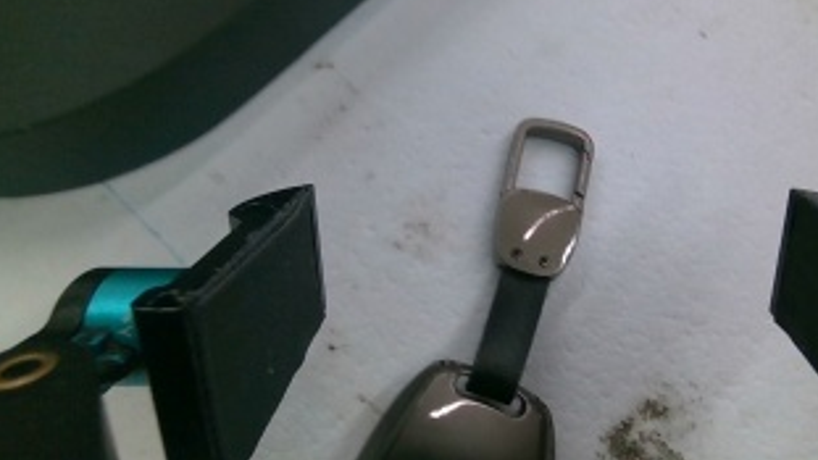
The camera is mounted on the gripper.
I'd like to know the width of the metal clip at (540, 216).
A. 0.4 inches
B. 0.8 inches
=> B. 0.8 inches
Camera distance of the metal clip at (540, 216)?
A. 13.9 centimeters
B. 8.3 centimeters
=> A. 13.9 centimeters
